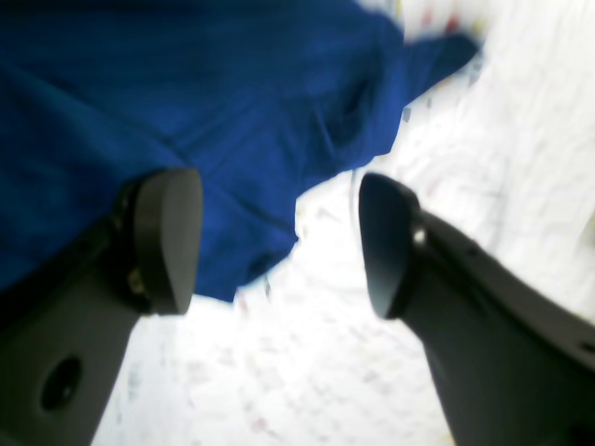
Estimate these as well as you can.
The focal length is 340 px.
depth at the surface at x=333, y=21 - 222 mm
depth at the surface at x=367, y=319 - 289 mm
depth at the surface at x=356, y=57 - 234 mm
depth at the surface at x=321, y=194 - 252 mm
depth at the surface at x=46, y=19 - 167 mm
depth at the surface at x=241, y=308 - 247 mm
